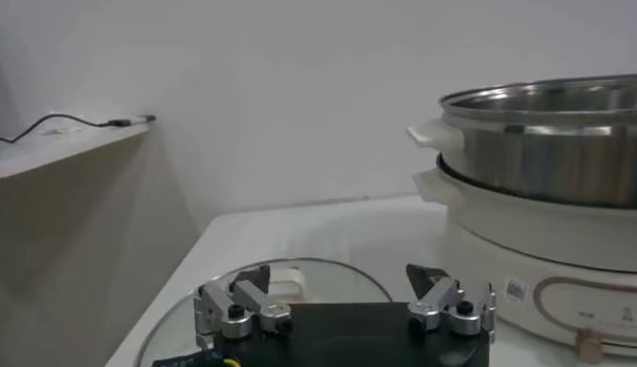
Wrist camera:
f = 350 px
The surface at column 7, row 137 is less than 320 millimetres from camera, true? Yes or no? no
Need depth of the surface at column 13, row 256 from the camera. Report lengths in millimetres. 786 millimetres
Which is farther from the spot the photo was taken from, the surface at column 149, row 250 or the surface at column 152, row 308? the surface at column 149, row 250
What is the depth value of the surface at column 64, row 138 in millimetres? 569 millimetres
what is distance of the surface at column 483, row 63 to the camera
Report lengths in millimetres. 642 millimetres
